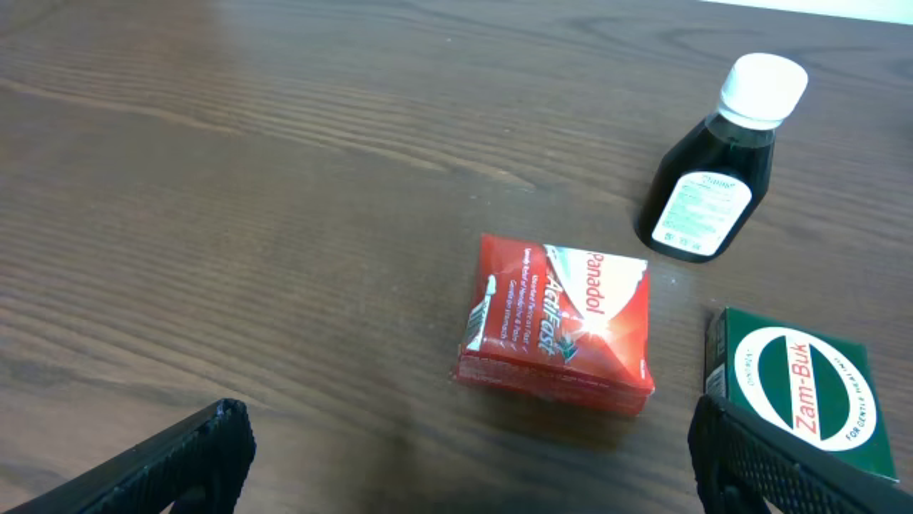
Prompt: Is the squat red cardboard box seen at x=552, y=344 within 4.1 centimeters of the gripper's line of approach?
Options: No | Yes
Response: No

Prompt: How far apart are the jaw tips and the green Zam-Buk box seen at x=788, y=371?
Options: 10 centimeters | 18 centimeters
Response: 18 centimeters

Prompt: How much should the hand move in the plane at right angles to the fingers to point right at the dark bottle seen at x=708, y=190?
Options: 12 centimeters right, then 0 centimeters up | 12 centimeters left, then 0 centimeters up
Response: 12 centimeters right, then 0 centimeters up

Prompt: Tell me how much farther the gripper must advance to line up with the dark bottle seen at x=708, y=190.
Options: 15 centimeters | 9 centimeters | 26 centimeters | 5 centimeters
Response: 15 centimeters

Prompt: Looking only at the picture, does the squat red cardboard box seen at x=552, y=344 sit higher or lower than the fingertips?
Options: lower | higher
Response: higher

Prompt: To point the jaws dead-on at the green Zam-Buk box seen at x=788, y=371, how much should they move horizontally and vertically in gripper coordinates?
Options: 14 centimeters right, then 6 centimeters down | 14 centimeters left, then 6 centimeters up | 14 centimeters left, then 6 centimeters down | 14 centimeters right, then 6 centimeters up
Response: 14 centimeters right, then 6 centimeters down

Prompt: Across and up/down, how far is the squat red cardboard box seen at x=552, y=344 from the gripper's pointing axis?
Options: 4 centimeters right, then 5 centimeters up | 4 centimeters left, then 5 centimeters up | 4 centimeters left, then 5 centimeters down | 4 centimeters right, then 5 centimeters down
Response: 4 centimeters right, then 5 centimeters down

